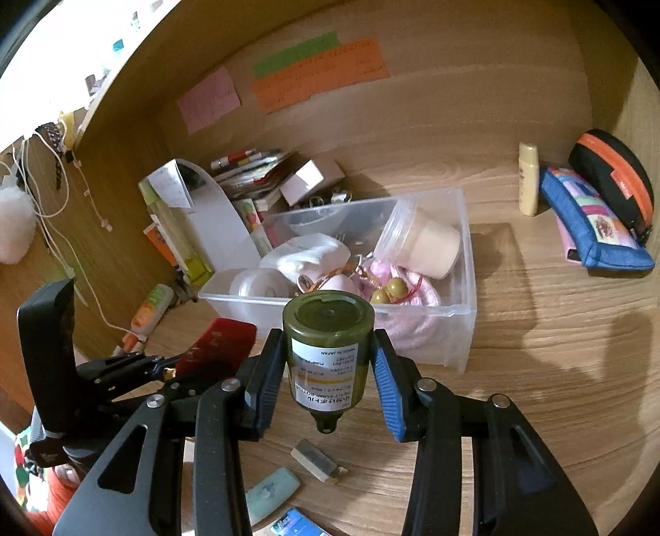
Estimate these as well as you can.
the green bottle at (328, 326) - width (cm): 4
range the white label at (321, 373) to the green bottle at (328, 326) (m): 0.02
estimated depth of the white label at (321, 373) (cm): 10
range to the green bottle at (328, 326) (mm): 99
